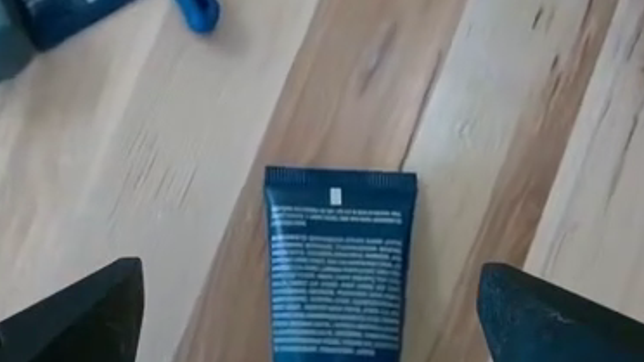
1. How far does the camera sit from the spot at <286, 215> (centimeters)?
16.3
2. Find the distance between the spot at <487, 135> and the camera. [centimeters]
18.0
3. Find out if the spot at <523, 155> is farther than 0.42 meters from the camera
no
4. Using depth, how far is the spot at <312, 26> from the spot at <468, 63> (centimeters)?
5.0
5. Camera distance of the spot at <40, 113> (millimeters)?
170
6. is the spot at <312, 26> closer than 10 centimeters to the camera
no
